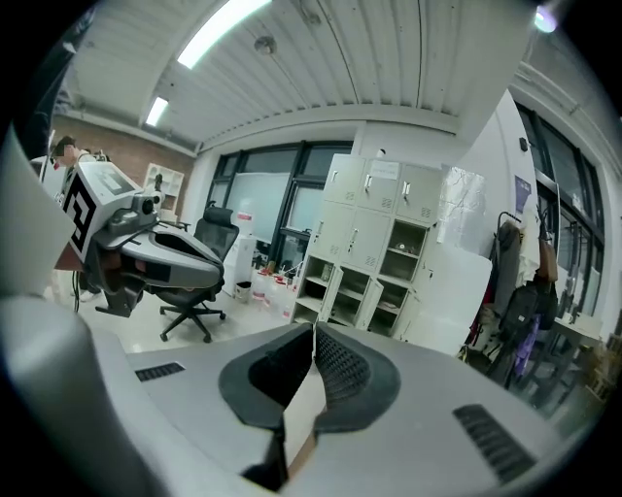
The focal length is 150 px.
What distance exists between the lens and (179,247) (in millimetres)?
153

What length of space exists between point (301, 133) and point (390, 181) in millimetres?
1871

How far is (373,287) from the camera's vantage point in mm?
967

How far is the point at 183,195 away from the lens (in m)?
3.546

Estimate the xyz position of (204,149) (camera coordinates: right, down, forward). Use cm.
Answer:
(-316.0, -286.1, 320.8)

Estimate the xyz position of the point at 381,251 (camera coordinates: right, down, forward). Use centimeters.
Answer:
(50.7, 2.6, 104.5)

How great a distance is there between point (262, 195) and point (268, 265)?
137.8cm

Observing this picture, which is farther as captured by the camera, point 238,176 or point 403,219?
point 238,176

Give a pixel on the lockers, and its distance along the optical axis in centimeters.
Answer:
(374, 258), 106.5 centimeters

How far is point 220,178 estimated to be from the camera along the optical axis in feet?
10.746

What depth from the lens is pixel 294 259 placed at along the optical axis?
2334mm

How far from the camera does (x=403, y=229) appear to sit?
1136mm

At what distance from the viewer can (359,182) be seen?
1128 mm

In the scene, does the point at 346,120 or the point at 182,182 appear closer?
the point at 346,120

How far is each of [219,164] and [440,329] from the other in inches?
207.98

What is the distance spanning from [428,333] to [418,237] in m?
0.764

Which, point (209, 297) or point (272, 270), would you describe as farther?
point (272, 270)

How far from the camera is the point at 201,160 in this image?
3.353m
